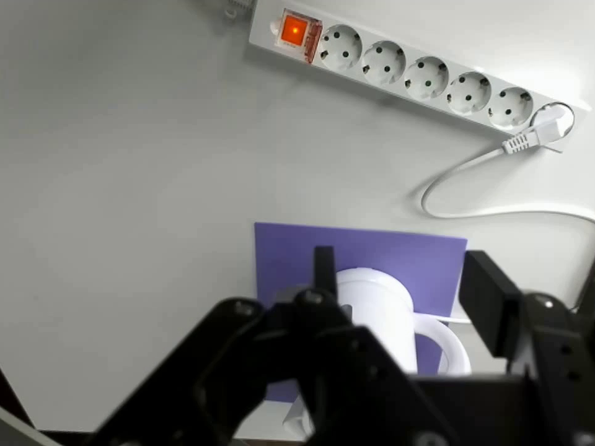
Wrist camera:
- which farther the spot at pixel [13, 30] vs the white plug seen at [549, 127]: the spot at pixel [13, 30]
